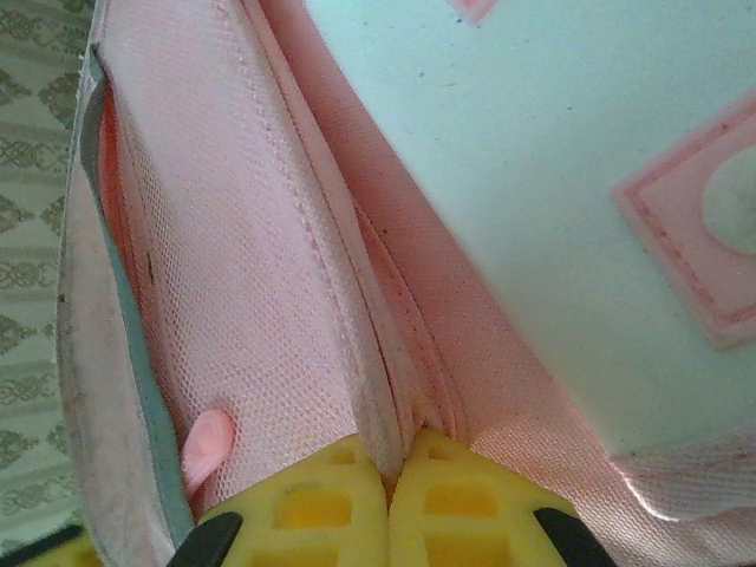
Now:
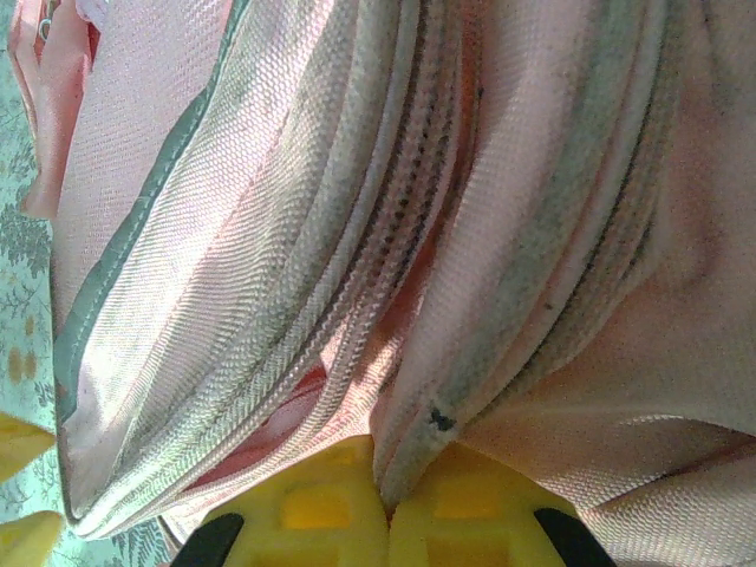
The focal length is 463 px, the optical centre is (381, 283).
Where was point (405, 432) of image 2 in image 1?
moved
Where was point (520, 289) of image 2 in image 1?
moved
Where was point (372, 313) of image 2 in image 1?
moved
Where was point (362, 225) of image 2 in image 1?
moved
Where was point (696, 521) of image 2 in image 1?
out of view
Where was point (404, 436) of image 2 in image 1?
moved
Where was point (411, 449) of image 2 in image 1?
moved
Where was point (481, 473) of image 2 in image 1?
on the gripper
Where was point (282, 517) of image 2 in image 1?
on the gripper
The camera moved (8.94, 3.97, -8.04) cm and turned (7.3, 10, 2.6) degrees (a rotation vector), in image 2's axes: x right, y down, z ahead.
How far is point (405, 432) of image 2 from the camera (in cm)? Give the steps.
Match in image 1: it moved, so can't triangulate
Depth: about 7.3 cm
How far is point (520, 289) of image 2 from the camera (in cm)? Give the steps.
Match in image 1: it moved, so can't triangulate
Depth: about 6.6 cm
